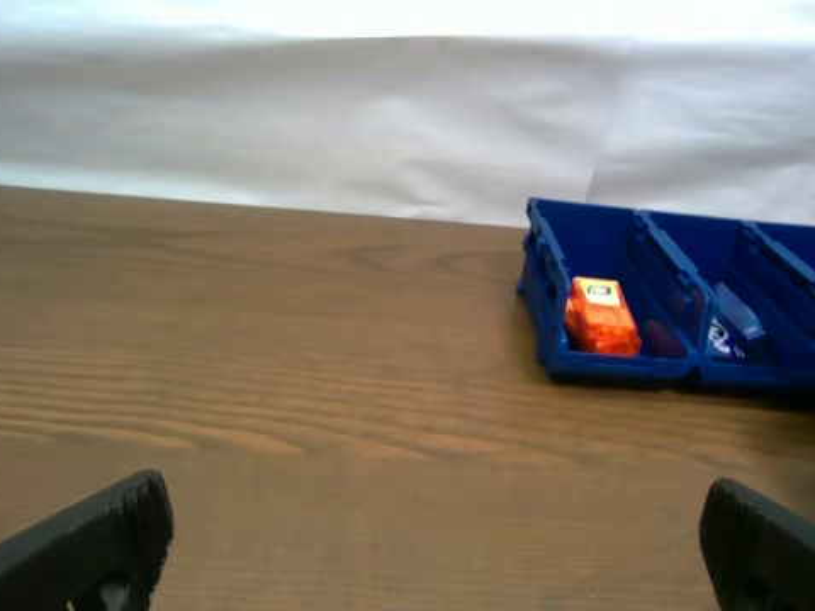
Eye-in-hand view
Ignore everything else; how wide is the orange candy in cm? Number only.
=> 4.7
Estimate the real-world distance between the orange candy seen at column 600, row 323 and the white sheet seen at column 374, row 107. In cm, please. Number only.
=> 32.5
Which is the far one, the orange candy or the white sheet?
=> white sheet
